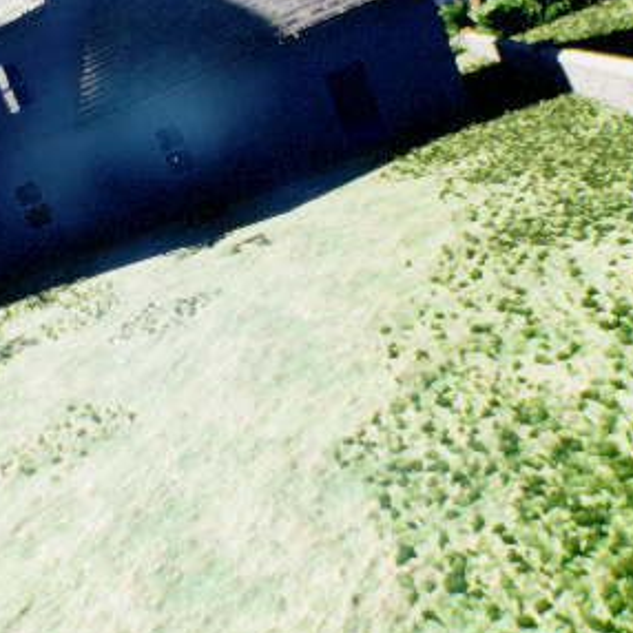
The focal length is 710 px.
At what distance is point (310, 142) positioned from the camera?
18818mm

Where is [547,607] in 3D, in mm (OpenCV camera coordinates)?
(998, 1288, 3831)

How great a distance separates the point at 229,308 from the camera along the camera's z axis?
32.2 ft

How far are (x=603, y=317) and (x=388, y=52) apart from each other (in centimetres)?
1340

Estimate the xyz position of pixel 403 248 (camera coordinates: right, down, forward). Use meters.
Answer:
(1.06, -0.95, 9.65)

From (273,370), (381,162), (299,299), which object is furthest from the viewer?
(381,162)

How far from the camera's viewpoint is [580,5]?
33883 mm

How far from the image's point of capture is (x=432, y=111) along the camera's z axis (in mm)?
18257

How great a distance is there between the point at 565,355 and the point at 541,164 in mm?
5921

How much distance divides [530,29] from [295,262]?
28323 millimetres

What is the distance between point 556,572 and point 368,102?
23.4 metres

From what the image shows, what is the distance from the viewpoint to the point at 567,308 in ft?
21.6

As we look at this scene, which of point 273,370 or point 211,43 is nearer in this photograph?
point 273,370

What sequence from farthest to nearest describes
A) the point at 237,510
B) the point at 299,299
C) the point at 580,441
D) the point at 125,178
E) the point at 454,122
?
1. the point at 125,178
2. the point at 454,122
3. the point at 299,299
4. the point at 237,510
5. the point at 580,441

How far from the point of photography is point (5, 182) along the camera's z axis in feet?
65.9

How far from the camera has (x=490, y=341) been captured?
6.48 meters

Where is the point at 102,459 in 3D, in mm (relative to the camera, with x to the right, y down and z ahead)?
(-2056, 1330, 6750)

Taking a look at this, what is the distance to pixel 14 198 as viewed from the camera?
66.4ft

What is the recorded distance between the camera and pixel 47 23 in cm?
1859

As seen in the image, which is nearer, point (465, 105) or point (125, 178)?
point (465, 105)

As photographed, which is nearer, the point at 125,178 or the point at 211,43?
the point at 211,43

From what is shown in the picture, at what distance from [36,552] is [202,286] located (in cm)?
628

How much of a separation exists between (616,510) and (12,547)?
4.36 meters
